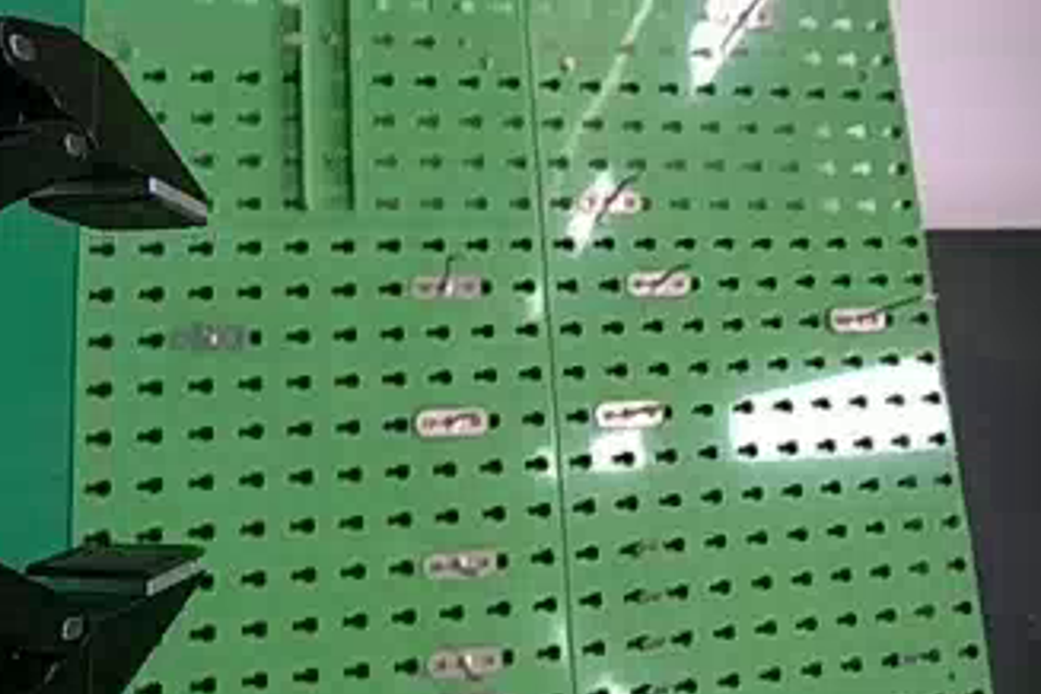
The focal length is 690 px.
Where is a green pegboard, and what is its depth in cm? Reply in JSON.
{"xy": [568, 195], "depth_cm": 89.4}
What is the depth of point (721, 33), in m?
0.96
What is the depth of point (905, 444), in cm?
92.0
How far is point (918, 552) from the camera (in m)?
0.89
